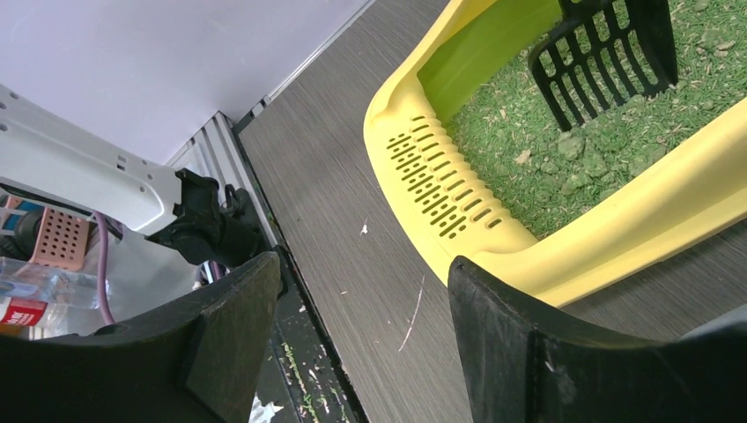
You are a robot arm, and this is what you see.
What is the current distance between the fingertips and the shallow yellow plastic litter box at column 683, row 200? Approx. 19.2 centimetres
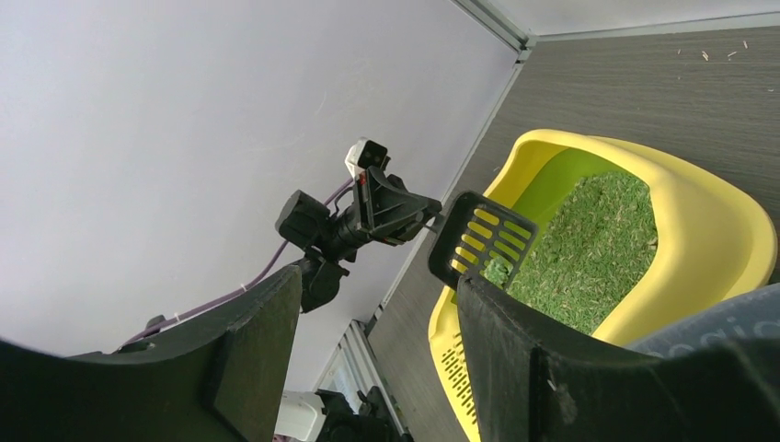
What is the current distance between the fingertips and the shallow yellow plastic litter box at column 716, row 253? Approx. 28.2 centimetres
